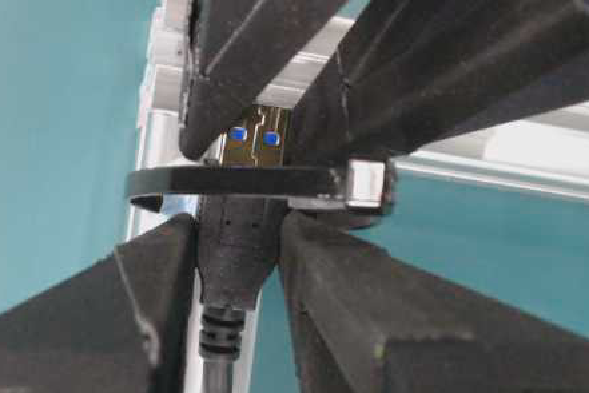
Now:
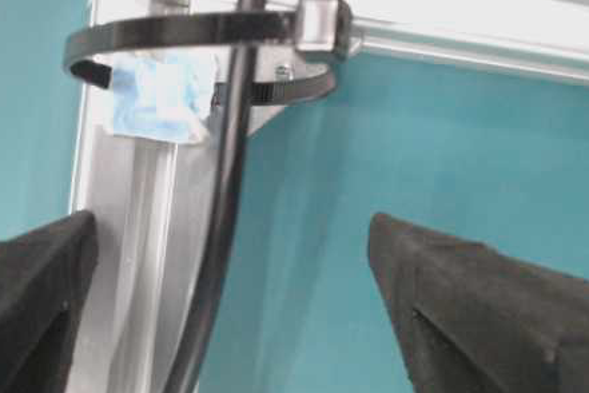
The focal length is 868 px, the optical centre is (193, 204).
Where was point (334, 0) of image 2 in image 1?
[381, 165]
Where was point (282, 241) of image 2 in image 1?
hidden
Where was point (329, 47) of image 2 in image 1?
[376, 204]
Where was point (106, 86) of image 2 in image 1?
[157, 210]
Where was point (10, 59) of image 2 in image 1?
[63, 173]
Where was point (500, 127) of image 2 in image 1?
[519, 242]
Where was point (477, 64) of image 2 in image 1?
[497, 185]
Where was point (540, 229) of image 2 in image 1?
hidden
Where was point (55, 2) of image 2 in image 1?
[106, 121]
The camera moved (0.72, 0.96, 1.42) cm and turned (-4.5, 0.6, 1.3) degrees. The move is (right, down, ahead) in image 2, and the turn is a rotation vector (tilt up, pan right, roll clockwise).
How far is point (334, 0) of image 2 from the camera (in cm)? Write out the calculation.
Same point in image 1: (381, 165)
Lens distortion: small
With the camera's turn undone = (381, 165) rotated by (4.5, -0.6, -1.3) degrees = (371, 92)
Parallax in y = 92 - 0 = 92 px
Pixels from centre = 92 - 204 = -112 px
Depth = (focal length × move down - pixels from centre × move ahead) / parallax = (868 × 0.96 - (-112) × 1.42) / 92 = (833.28 - (-159.04)) / 92 = 992.32 / 92 = 10.8 cm
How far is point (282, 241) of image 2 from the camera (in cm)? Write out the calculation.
Same point in image 1: hidden, so can't triangulate
Depth ≈ 21.4 cm
